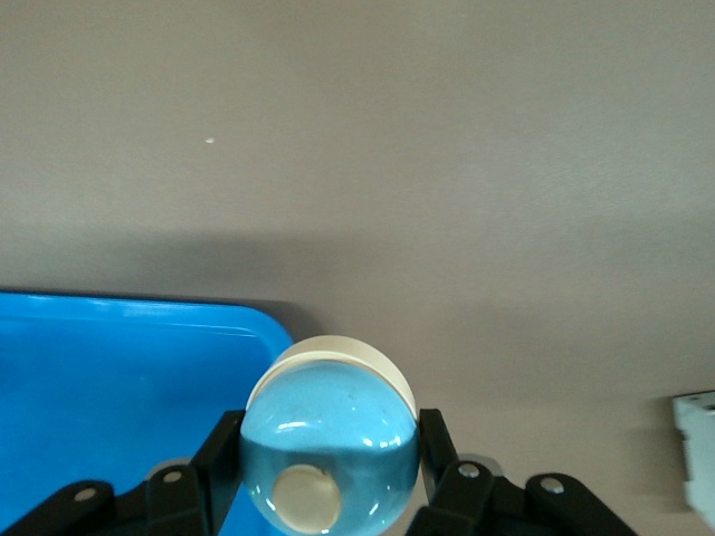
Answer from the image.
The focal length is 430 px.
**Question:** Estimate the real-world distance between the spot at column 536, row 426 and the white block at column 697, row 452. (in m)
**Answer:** Around 0.090 metres, point to point.

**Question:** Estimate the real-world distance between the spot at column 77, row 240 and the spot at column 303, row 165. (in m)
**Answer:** Around 0.163 metres, point to point.

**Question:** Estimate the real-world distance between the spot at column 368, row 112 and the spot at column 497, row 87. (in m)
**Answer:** Around 0.081 metres, point to point.

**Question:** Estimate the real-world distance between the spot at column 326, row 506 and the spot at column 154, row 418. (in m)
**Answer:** Around 0.227 metres, point to point.

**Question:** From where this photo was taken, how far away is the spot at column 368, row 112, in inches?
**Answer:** Estimated at 10.6 inches.

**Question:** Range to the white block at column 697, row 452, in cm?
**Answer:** The camera is 25.6 centimetres from the white block at column 697, row 452.

